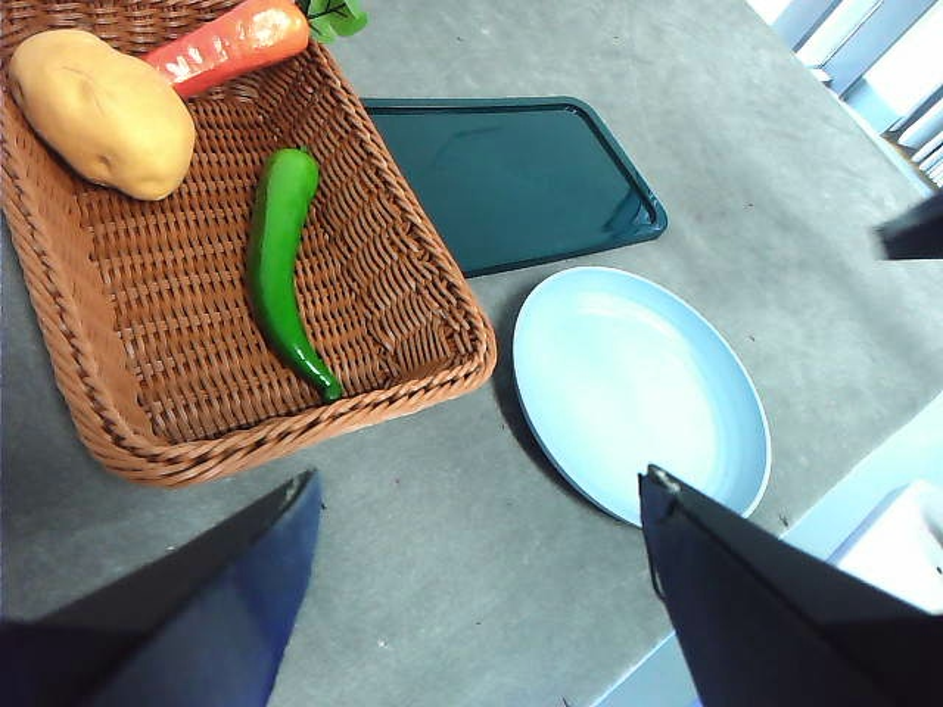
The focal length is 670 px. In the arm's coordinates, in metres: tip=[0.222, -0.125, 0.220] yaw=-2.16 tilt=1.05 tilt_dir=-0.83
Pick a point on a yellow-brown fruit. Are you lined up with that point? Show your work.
Yellow-brown fruit: at (102, 112)
Going straight down, the gripper lands at: (299, 689)
Error right in the picture ≈ -0.142 m
Error up in the picture ≈ 0.227 m
Picture right, in the arm's axes = (cos(yaw), sin(yaw)) = (cos(-2.16), sin(-2.16)) = (-0.556, -0.831)
Picture up, in the arm's axes = (-sin(yaw), cos(yaw)) = (0.831, -0.556)
Move = error right · picture right + error up · picture up = -0.142 · (-0.556, -0.831) + 0.227 · (0.831, -0.556) = (0.268, -0.008) m
Goal = tip + move = (0.222, -0.125) + (0.268, -0.008) = (0.490, -0.133) m
Length of the move = √(0.268² + (-0.008)²) = 0.268 m
Lined up (within 0.02 m)? 0.268 ≥ 0.02, so no
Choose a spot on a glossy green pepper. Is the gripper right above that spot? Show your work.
Glossy green pepper: at (277, 264)
Going straight down, the gripper lands at: (299, 689)
Error right in the picture ≈ -0.049 m
Error up in the picture ≈ 0.194 m
Picture right, in the arm's axes = (cos(yaw), sin(yaw)) = (cos(-2.16), sin(-2.16)) = (-0.556, -0.831)
Picture up, in the arm's axes = (-sin(yaw), cos(yaw)) = (0.831, -0.556)
Move = error right · picture right + error up · picture up = -0.049 · (-0.556, -0.831) + 0.194 · (0.831, -0.556) = (0.188, -0.067) m
Goal = tip + move = (0.222, -0.125) + (0.188, -0.067) = (0.410, -0.192) m
Length of the move = √(0.188² + (-0.067)²) = 0.200 m
Lined up (within 0.02 m)? 0.200 ≥ 0.02, so no
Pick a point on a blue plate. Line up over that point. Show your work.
Blue plate: at (641, 386)
Going straight down, the gripper lands at: (299, 689)
Error right in the picture ≈ 0.204 m
Error up in the picture ≈ 0.204 m
Picture right, in the arm's axes = (cos(yaw), sin(yaw)) = (cos(-2.16), sin(-2.16)) = (-0.556, -0.831)
Picture up, in the arm's axes = (-sin(yaw), cos(yaw)) = (0.831, -0.556)
Move = error right · picture right + error up · picture up = 0.204 · (-0.556, -0.831) + 0.204 · (0.831, -0.556) = (0.056, -0.283) m
Goal = tip + move = (0.222, -0.125) + (0.056, -0.283) = (0.278, -0.408) m
Length of the move = √(0.056² + (-0.283)²) = 0.288 m
Lined up already (within 0.02 m)? 0.288 ≥ 0.02, so no
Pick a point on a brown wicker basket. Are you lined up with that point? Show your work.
Brown wicker basket: at (429, 243)
Going straight down, the gripper lands at: (299, 689)
Error right in the picture ≈ 0.026 m
Error up in the picture ≈ 0.215 m
Picture right, in the arm's axes = (cos(yaw), sin(yaw)) = (cos(-2.16), sin(-2.16)) = (-0.556, -0.831)
Picture up, in the arm's axes = (-sin(yaw), cos(yaw)) = (0.831, -0.556)
Move = error right · picture right + error up · picture up = 0.026 · (-0.556, -0.831) + 0.215 · (0.831, -0.556) = (0.164, -0.141) m
Goal = tip + move = (0.222, -0.125) + (0.164, -0.141) = (0.386, -0.266) m
Length of the move = √(0.164² + (-0.141)²) = 0.216 m
Lined up (within 0.02 m)? 0.216 ≥ 0.02, so no
